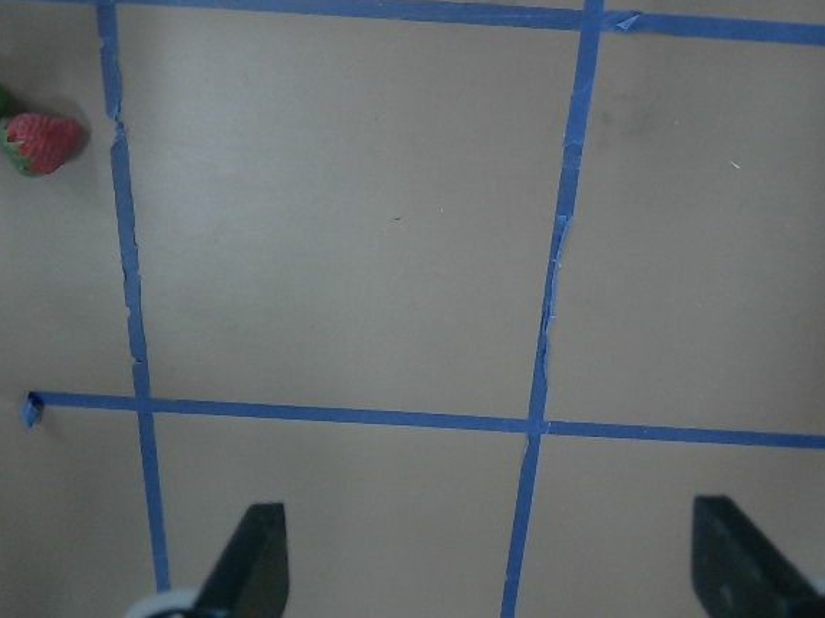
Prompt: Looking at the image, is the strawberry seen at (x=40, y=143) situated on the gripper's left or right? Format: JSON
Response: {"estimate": "left"}

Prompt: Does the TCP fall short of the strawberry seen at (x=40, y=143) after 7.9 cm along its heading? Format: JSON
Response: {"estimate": true}

